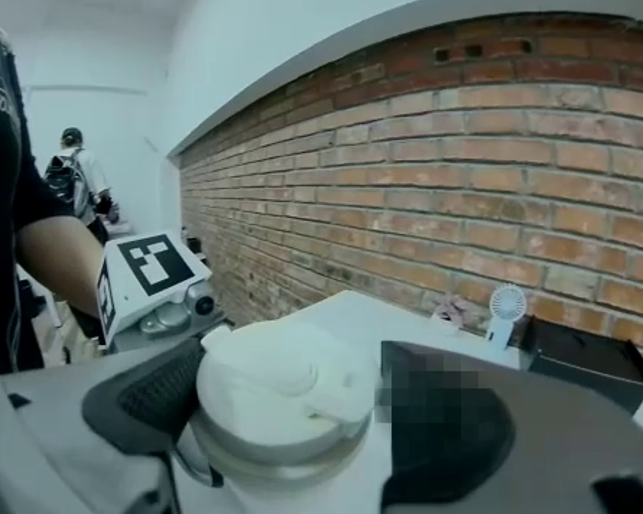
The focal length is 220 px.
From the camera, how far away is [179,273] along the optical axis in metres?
0.16

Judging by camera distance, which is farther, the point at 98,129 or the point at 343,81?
the point at 98,129

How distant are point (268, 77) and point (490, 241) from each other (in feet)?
2.53

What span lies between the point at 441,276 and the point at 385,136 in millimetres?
364

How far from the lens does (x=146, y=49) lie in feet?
3.88

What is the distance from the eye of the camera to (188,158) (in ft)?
5.06

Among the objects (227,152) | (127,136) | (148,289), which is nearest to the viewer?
(148,289)

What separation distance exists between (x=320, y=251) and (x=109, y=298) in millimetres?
625

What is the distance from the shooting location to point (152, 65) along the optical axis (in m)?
1.29

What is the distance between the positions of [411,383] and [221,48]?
1.28 m

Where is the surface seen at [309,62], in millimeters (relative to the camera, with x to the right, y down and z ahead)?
(-16, -559, 487)

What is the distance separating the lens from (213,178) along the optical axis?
1230 mm

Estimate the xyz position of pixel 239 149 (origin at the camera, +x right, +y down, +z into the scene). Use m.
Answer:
(-0.409, -0.542, 0.960)

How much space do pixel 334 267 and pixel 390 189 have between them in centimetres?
29.2

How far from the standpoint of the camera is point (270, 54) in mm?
497

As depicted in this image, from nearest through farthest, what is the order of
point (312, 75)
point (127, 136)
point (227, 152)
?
point (312, 75) → point (227, 152) → point (127, 136)

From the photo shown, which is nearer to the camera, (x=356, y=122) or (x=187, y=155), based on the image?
(x=356, y=122)

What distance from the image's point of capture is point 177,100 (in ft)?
3.96

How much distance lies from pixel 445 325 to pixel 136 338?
0.50 metres

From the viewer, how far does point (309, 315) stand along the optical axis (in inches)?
20.00

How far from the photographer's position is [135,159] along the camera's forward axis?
1479 mm

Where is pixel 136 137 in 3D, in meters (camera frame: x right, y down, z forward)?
(-1.745, -1.108, 1.431)

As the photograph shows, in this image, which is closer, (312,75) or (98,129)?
(312,75)
